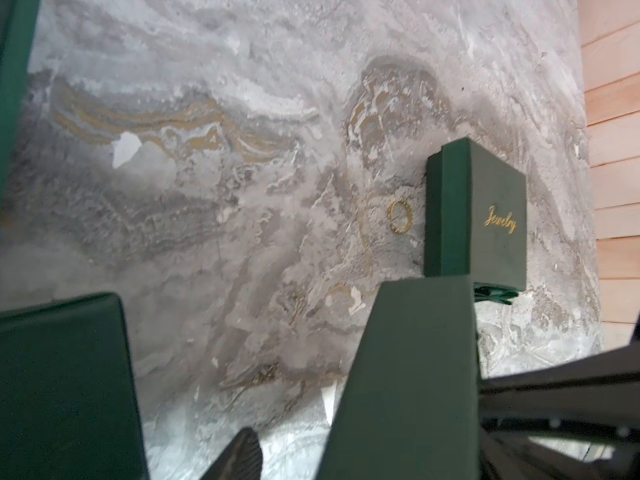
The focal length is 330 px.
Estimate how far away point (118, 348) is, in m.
0.093
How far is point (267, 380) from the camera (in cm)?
14.2
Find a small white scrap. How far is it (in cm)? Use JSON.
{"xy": [129, 143], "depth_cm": 11.3}
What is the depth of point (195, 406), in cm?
12.3
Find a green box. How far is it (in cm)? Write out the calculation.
Position in the image: (474, 228)
Endpoints: (474, 289), (478, 145)
Apparent span = √((478 − 474)² + (289 − 145)²) = 144 px
Real span ≈ 8.4 cm
Distance = focal length × real span ÷ apparent span = 330 × 8.4 ÷ 144 = 19.2 cm
